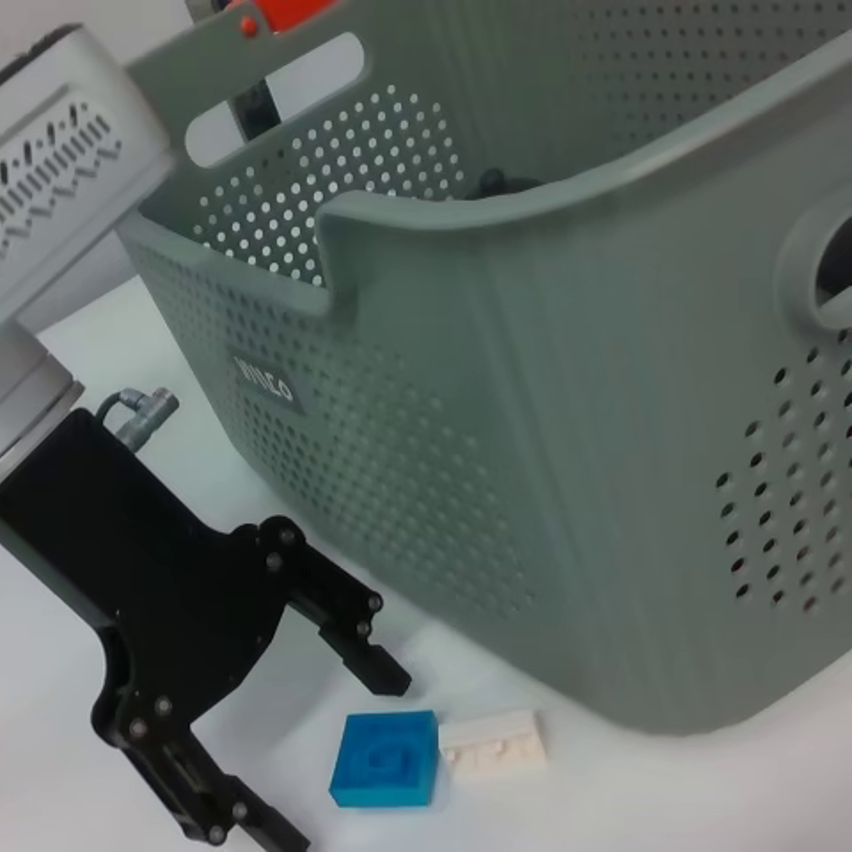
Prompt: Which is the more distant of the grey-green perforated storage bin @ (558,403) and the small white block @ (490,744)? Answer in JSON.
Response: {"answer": "small white block"}

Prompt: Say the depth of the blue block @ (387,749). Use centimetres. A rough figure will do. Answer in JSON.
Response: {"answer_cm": 36}

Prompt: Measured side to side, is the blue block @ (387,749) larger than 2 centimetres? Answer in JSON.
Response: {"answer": true}

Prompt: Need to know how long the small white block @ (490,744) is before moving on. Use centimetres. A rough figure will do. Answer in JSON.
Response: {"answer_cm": 3}

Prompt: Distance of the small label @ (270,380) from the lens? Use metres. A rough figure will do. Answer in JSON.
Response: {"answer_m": 0.39}

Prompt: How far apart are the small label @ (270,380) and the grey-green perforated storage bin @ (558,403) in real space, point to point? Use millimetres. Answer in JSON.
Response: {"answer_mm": 158}

